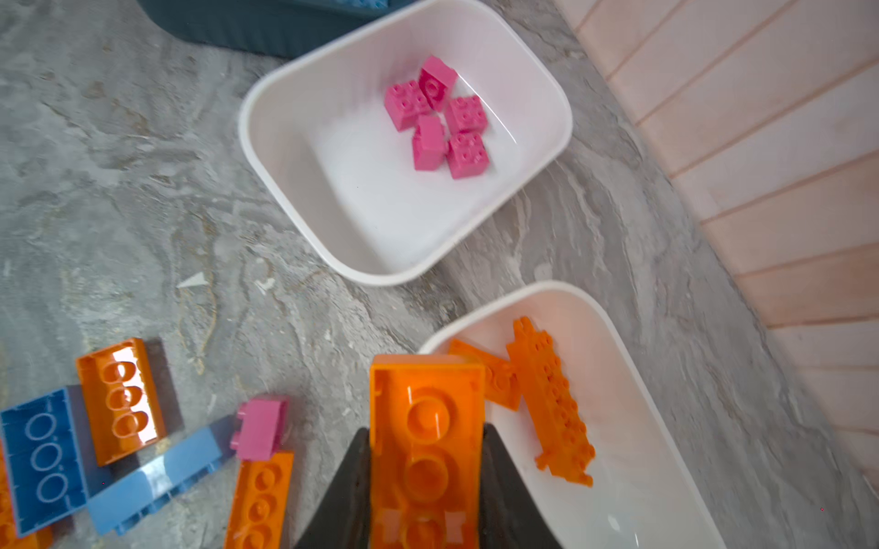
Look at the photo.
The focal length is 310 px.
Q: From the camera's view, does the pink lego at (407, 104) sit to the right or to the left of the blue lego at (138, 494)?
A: Right
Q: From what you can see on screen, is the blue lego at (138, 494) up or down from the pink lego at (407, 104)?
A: Down
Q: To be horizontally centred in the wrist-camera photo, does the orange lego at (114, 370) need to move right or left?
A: Right
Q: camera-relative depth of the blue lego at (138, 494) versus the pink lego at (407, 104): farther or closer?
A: Closer
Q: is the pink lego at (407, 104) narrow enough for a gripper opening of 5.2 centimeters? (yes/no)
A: Yes
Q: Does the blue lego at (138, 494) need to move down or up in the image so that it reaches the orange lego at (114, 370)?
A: Up
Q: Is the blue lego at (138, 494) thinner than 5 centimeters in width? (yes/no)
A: Yes
